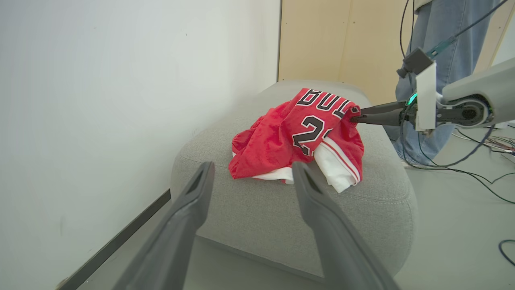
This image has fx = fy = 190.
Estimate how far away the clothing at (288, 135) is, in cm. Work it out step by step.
Real size ≈ 23.4 cm
Edge pixels: (246, 130), (362, 145)
Apparent size = √((362 - 246)² + (145 - 130)²) = 117 px
Depth = focal length · real size / apparent size = 190 · 23.4 / 117 = 38.0 cm
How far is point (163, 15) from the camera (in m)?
0.638
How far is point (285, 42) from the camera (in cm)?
195.5
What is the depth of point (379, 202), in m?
0.347
